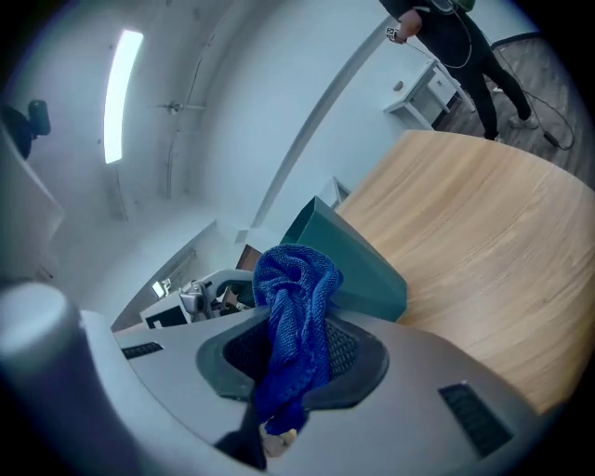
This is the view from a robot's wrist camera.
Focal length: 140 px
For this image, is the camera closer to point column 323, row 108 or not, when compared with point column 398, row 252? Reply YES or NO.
NO
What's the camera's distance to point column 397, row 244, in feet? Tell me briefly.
It's 1.2 ft away.
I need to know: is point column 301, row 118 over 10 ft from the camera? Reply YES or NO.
NO
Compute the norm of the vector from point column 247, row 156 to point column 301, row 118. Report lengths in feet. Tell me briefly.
Just about 3.3 ft.
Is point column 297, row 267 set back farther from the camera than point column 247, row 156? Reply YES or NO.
NO
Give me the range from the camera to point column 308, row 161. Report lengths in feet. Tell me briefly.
The camera is 6.5 ft from point column 308, row 161.
